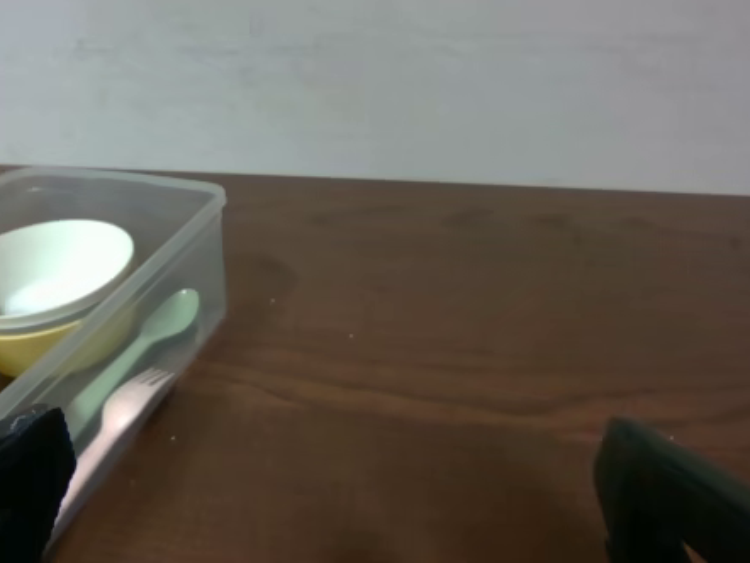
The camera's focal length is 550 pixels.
> Tell me whether the jaws would still fall short of the container located at (x=167, y=209) once pushed 0.2m along their axis. Reply YES or NO.
YES.
> left or right of the gripper, the container located at (x=167, y=209)?
Left.
> Is the gripper currently to the right of the spoon located at (x=173, y=316), so that it must move left? Reply YES or NO.
YES.
> How far in front of the tool tip does the spoon located at (x=173, y=316) sit along the gripper's pointing direction, ignoring sideways offset? Use m.
0.219m.
> What distance along the pointing axis separates the jaws from the fork located at (x=129, y=401)? Use m.
0.178m.
